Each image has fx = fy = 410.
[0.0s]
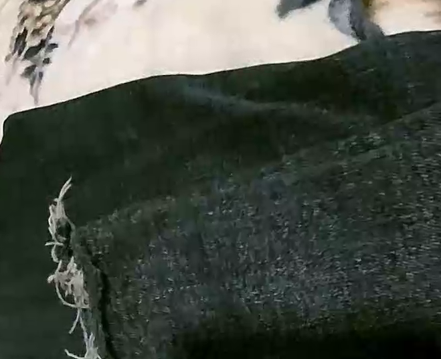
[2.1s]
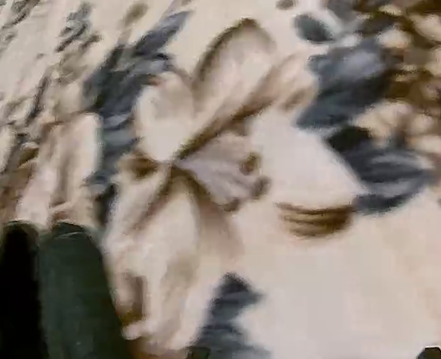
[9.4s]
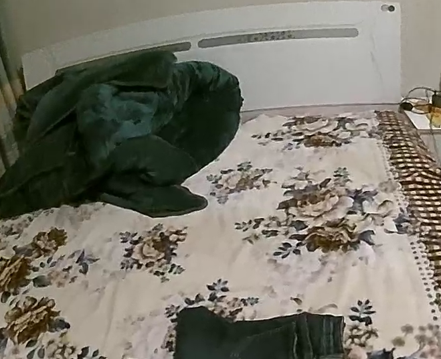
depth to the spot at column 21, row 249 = 1415 mm
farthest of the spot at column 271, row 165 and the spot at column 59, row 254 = The spot at column 271, row 165
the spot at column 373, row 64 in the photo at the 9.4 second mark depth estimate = 2076 mm
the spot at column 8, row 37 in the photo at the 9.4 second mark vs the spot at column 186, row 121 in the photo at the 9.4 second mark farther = The spot at column 8, row 37 in the photo at the 9.4 second mark
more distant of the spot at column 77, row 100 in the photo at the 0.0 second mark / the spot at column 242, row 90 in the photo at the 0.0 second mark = The spot at column 77, row 100 in the photo at the 0.0 second mark
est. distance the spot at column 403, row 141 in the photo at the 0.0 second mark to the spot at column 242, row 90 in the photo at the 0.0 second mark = 72 mm
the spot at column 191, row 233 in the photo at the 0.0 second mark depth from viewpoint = 153 mm
